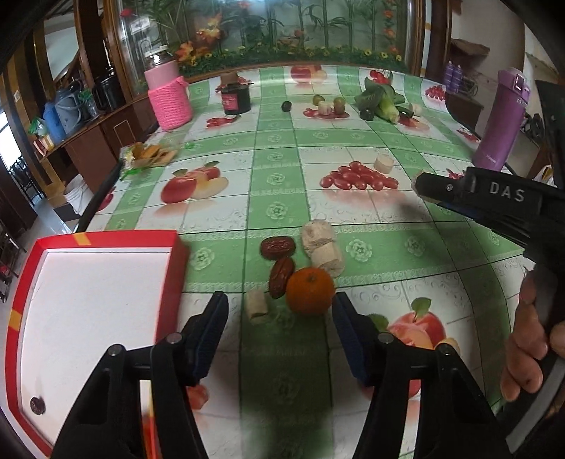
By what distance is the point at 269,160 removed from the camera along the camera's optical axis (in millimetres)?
260

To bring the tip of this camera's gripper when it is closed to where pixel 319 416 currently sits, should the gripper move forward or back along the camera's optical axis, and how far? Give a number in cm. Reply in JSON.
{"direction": "back", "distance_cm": 2.9}

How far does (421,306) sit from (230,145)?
0.997ft

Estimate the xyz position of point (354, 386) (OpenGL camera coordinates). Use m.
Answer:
(0.048, -0.095, -0.111)

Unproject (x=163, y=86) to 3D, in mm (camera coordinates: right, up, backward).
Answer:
(-221, 288, -291)

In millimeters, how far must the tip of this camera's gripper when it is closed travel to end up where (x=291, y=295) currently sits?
7

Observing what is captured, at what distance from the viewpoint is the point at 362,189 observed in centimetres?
21.7

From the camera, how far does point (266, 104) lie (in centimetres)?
40.2

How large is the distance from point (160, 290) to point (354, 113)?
429 mm

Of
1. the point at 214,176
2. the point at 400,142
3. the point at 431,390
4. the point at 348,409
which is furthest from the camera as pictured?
the point at 400,142

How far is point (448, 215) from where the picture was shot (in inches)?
7.57

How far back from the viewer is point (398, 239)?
178 millimetres

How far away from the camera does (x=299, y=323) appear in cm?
14.1

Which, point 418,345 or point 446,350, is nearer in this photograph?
point 446,350

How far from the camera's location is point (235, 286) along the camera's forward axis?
0.530 feet

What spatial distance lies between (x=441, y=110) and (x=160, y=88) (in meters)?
0.708

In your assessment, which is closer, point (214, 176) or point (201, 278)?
point (201, 278)

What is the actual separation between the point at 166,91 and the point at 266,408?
0.477m

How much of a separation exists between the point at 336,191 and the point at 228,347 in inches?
6.94

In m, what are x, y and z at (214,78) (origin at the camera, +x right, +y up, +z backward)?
(-0.173, 0.416, -0.434)

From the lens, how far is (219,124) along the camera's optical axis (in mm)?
351

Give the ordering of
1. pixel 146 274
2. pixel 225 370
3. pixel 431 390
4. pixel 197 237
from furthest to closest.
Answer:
pixel 197 237
pixel 146 274
pixel 225 370
pixel 431 390

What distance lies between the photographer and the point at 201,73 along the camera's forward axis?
2.962 feet

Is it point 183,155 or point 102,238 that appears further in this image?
point 183,155

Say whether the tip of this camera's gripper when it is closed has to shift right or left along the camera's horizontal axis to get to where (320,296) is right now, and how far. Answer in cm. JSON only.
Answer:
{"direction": "right", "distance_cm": 2.4}

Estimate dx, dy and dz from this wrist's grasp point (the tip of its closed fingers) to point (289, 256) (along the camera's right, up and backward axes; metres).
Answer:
(0.007, 0.022, -0.030)

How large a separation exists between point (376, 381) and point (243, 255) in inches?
5.52
